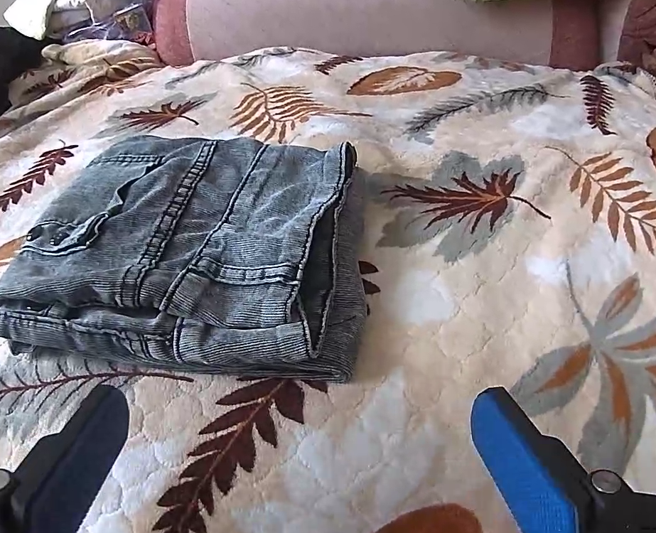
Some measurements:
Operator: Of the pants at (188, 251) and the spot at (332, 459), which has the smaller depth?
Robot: The spot at (332, 459).
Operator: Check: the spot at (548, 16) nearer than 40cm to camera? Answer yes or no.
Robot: No.
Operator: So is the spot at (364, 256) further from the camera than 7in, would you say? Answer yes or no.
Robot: Yes.
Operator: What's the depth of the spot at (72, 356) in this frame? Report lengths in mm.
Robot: 234mm.
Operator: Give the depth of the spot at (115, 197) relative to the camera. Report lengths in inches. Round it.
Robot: 11in.
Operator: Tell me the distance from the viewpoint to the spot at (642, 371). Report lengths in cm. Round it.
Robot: 20cm.
